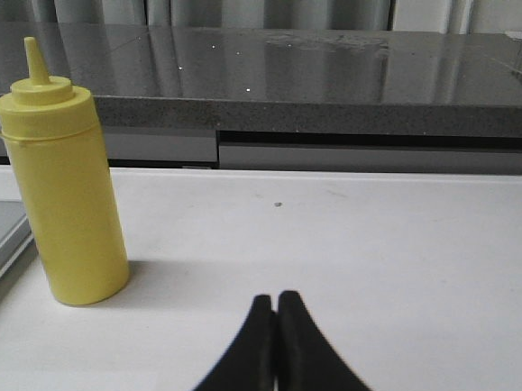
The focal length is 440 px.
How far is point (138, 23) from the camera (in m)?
1.077
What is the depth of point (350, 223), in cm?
47.4
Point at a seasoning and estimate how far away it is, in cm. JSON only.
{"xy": [62, 180], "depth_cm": 30.4}
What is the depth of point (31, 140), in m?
0.288
